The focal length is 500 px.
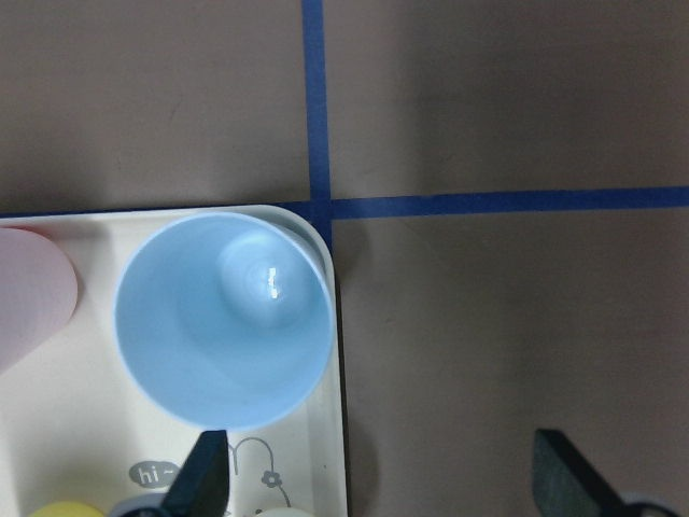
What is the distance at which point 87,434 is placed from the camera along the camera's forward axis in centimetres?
26.7

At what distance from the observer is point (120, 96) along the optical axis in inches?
9.49

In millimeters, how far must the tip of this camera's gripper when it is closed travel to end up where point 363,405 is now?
104

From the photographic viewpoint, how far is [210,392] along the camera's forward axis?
7.83 inches

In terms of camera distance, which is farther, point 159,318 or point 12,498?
point 12,498

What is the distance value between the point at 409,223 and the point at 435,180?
0.080ft

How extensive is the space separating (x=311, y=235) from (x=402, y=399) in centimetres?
9.9

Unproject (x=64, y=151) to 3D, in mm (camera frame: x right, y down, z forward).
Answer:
(-139, -54, 246)

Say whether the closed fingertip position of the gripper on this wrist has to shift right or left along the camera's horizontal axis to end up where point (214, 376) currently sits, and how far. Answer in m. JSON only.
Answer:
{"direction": "left", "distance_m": 0.068}

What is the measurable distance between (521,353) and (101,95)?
24.4cm

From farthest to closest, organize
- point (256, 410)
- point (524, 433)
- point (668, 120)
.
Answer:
point (524, 433) → point (668, 120) → point (256, 410)

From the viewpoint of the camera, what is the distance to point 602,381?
0.842 feet

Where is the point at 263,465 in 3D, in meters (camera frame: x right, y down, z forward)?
(-0.045, 0.110, 0.268)

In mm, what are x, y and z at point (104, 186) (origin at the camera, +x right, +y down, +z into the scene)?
(-120, -37, 248)

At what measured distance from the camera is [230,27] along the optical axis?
23.5 cm

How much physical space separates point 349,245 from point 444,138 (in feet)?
0.226

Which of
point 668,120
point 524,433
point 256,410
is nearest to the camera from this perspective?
point 256,410

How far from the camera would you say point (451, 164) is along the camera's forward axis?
0.794 ft

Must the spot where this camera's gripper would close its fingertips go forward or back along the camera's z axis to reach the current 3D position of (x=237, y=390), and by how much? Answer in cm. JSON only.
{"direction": "forward", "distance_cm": 4.4}

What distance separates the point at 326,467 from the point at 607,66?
0.244m

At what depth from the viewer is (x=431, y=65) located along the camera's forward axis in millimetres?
235

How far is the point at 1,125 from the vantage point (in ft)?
0.802

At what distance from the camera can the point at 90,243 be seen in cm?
25.1

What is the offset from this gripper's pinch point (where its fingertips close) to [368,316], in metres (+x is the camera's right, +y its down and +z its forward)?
(-0.001, -0.029, 0.095)

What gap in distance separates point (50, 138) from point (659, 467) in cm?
35.5

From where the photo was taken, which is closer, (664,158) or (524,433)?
(664,158)
